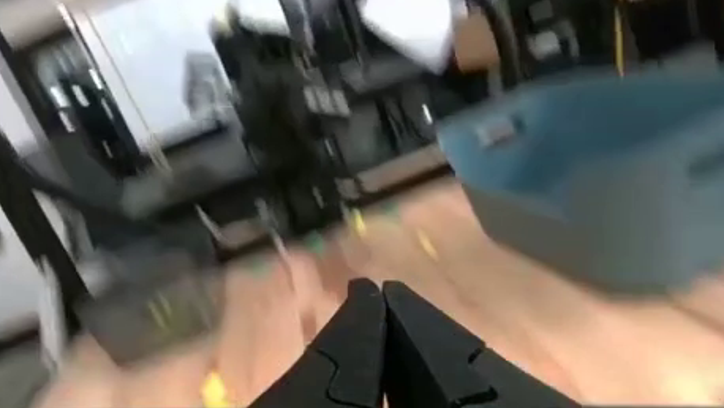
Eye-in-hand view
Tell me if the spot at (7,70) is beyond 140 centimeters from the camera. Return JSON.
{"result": true}
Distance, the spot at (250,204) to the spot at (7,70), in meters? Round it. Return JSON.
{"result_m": 3.12}
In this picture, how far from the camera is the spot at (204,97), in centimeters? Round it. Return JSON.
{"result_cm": 57}
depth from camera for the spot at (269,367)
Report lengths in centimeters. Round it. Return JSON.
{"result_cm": 47}
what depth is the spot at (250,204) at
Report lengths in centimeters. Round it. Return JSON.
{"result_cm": 117}
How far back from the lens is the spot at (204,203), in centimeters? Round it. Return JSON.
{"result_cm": 114}
